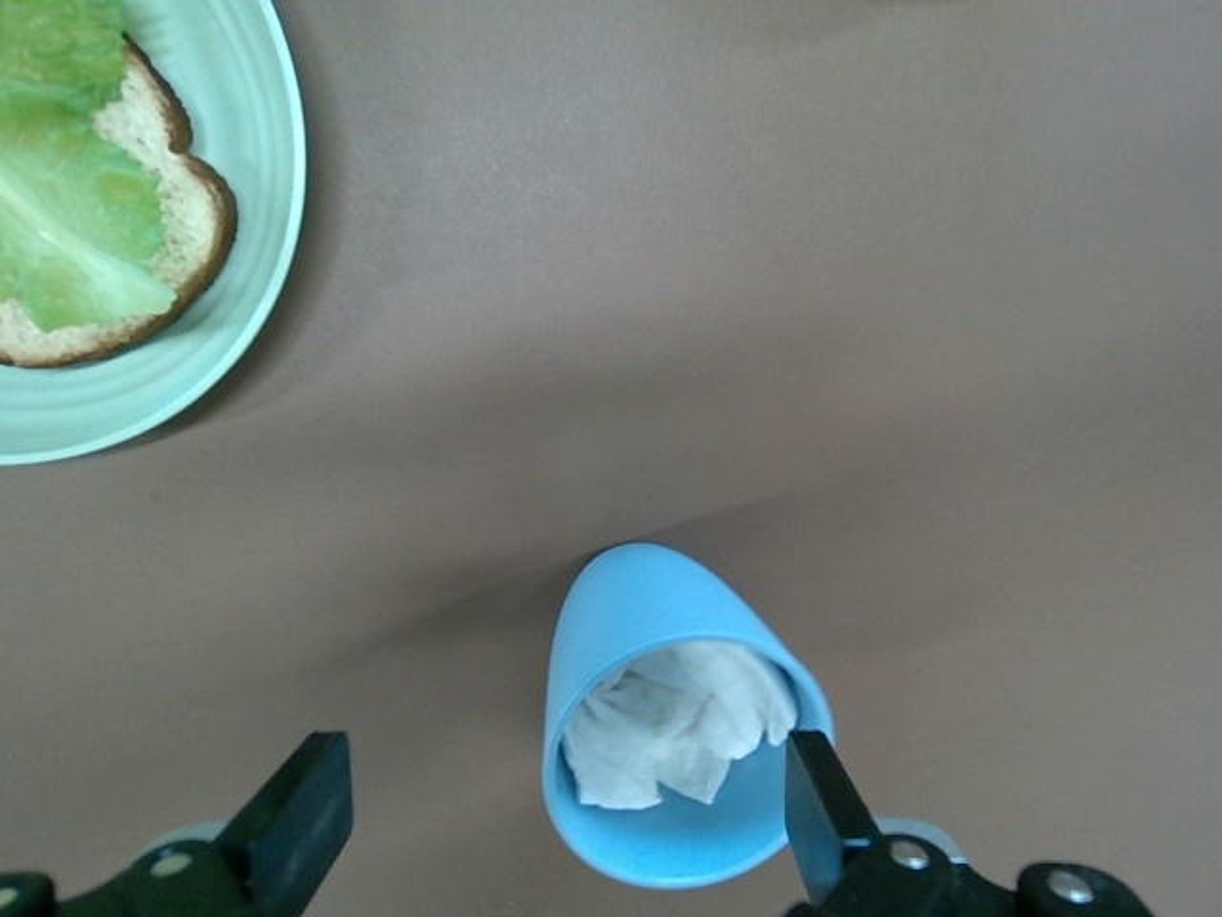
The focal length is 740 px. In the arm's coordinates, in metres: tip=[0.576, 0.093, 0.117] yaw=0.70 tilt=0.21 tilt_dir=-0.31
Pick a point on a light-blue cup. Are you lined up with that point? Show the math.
Light-blue cup: pixel (642, 600)
Spot straight below the gripper: (564, 675)
Gap right in the image ≈ 0.025 m
Gap up in the image ≈ 0.006 m
Image right, in the arm's axes = (cos(yaw), sin(yaw)) = (cos(0.70), sin(0.70)) = (0.765, 0.644)
Image up, in the arm's axes = (-sin(yaw), cos(yaw)) = (-0.644, 0.765)
Move = gap right * image right + gap up * image up = 0.025 * (0.765, 0.644) + 0.006 * (-0.644, 0.765) = (0.015, 0.021) m
Target = tip + move = (0.576, 0.093) + (0.015, 0.021) = (0.591, 0.114) m
Distance to move = sqrt(0.015^2 + 0.021^2) = 0.026 m
Lined up (within 0.02 m)? 0.026 >= 0.02, so no
